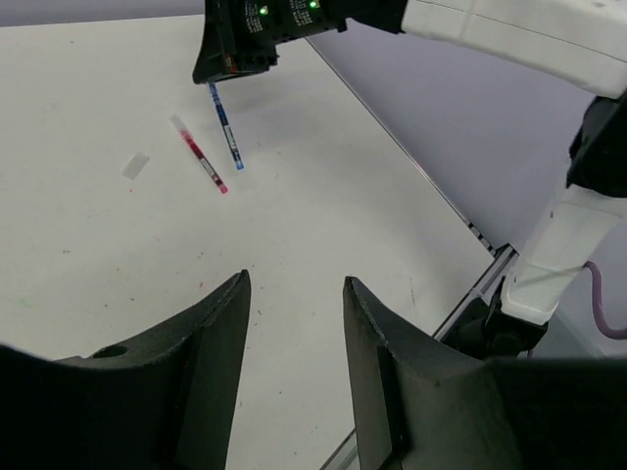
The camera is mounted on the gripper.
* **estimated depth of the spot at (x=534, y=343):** 47.0 cm
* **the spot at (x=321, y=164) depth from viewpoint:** 65.6 cm
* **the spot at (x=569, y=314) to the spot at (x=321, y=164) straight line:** 57.4 cm
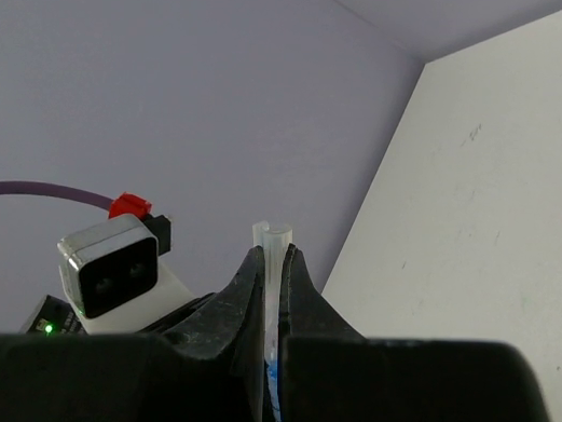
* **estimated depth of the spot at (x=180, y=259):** 78.3 cm
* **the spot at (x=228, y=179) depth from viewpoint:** 79.2 cm
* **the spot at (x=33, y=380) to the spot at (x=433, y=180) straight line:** 66.2 cm
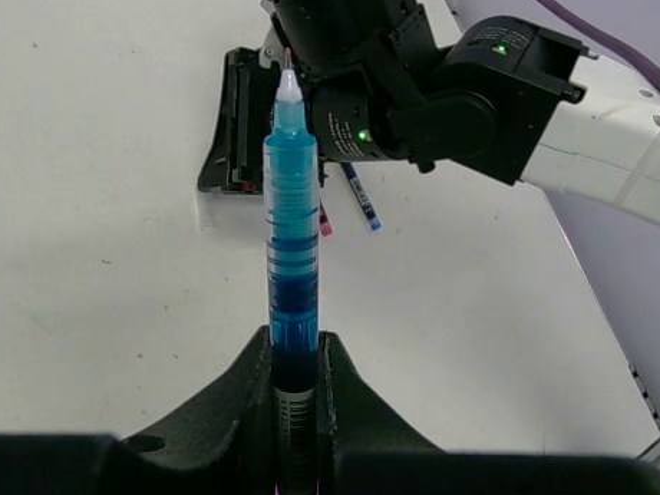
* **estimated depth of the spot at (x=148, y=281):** 42.7 cm
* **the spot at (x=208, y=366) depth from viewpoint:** 42.5 cm
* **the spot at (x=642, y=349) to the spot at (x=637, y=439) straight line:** 14.5 cm
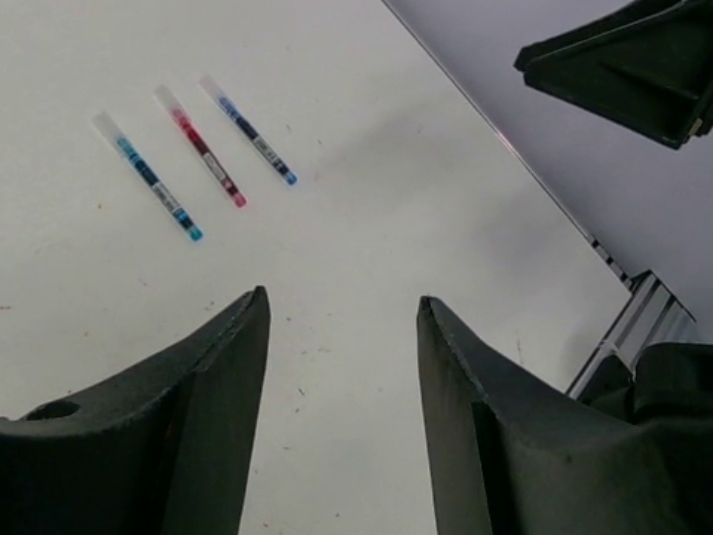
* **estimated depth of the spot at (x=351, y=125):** 65.5 cm
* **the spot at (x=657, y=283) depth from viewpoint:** 79.5 cm
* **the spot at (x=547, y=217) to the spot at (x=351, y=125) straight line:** 28.9 cm
